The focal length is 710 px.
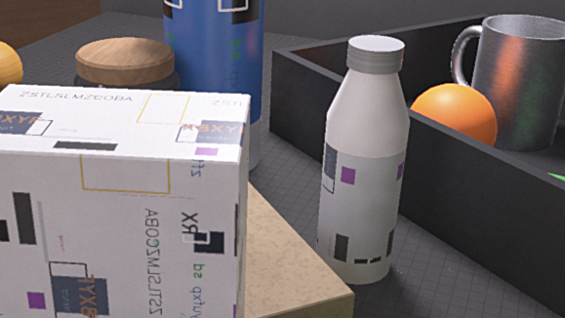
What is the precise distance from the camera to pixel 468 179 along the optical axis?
1.498 feet

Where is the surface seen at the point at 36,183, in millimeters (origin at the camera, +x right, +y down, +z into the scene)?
(-77, 8, 219)

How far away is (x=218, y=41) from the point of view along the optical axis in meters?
0.508

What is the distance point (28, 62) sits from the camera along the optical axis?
2.572 feet

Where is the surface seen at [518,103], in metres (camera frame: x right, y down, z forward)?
(0.193, -0.045, 0.600)

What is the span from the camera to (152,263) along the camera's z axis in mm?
231

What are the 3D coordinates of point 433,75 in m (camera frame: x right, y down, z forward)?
(0.150, -0.083, 0.726)

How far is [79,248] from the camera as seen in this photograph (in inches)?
9.01

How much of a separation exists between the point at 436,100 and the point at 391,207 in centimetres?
15.1

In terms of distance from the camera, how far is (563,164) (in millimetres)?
599

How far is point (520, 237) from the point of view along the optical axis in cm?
43.2

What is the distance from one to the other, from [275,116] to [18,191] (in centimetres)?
41.8

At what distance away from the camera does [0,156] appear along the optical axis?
0.704 ft

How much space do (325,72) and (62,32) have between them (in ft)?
1.525

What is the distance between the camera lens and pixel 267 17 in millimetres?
918
